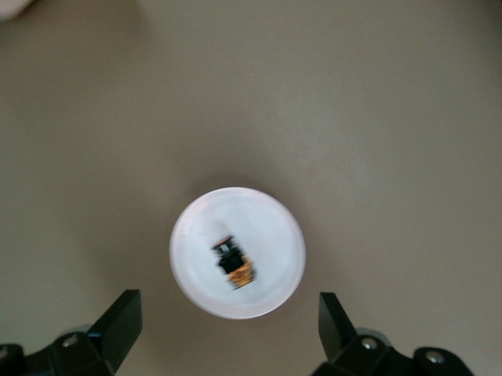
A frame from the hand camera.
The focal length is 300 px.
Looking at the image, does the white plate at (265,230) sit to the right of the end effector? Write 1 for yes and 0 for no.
1
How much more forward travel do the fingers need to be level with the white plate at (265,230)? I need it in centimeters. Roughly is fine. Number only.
26
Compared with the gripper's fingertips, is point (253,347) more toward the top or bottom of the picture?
bottom
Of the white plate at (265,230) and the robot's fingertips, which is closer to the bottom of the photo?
the robot's fingertips
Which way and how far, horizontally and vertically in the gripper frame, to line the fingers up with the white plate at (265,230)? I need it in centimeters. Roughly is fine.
3 to the right / 3 down
